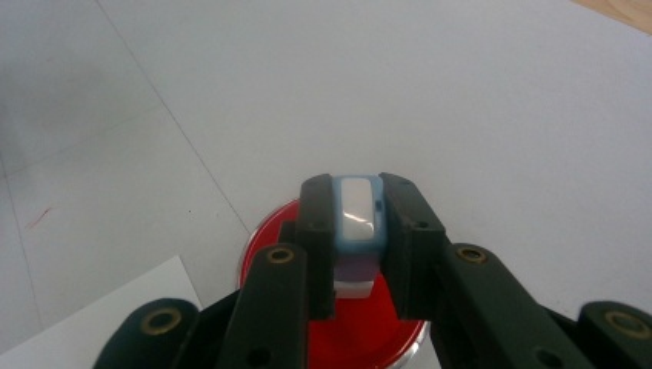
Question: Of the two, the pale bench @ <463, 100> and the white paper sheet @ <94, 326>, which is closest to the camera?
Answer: The white paper sheet.

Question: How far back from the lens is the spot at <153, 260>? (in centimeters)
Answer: 15 centimeters or so.

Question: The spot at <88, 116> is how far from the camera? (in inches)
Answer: Estimated at 8 inches.

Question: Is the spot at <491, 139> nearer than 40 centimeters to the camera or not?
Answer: yes

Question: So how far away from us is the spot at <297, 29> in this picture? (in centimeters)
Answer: About 25 centimeters.

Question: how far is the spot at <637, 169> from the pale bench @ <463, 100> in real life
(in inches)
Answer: They're about 4 inches apart.

